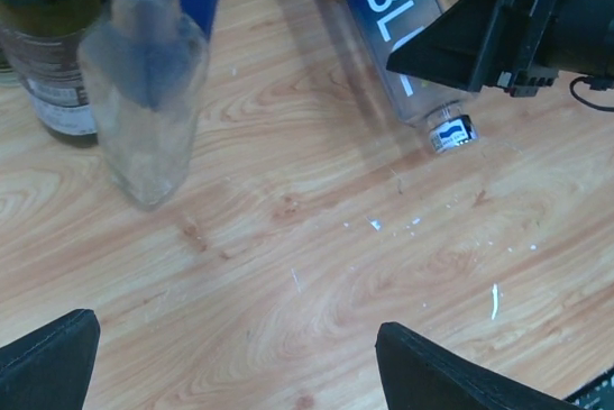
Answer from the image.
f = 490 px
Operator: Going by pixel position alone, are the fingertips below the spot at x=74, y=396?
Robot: No.
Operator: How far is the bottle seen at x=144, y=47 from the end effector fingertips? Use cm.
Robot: Distance is 14.0 cm.
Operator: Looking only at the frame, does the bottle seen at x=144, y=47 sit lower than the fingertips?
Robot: No.
